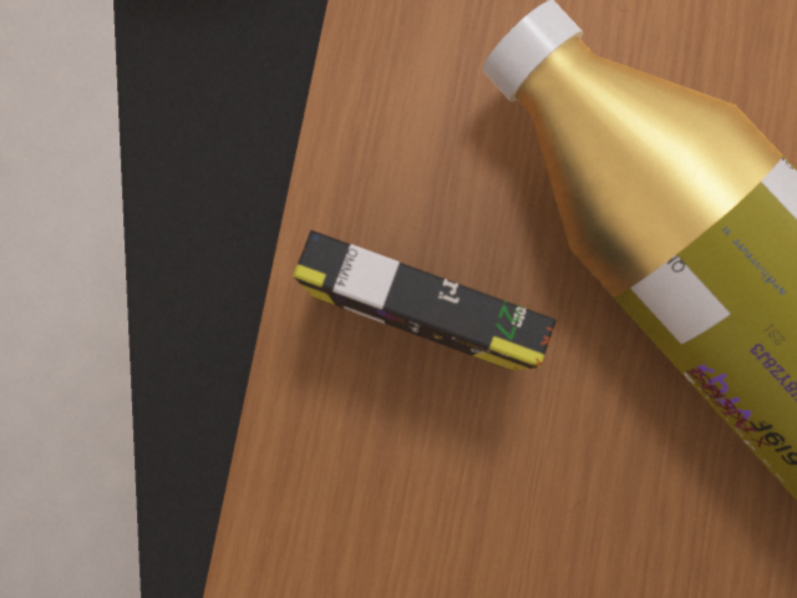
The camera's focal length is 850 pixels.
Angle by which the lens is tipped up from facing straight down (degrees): 6°
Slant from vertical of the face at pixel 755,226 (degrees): 89°
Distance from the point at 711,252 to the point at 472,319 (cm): 6.7 centimetres
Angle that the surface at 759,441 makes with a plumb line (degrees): 9°
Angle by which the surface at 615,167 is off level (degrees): 40°
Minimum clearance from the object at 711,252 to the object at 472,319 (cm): 2.3 centimetres
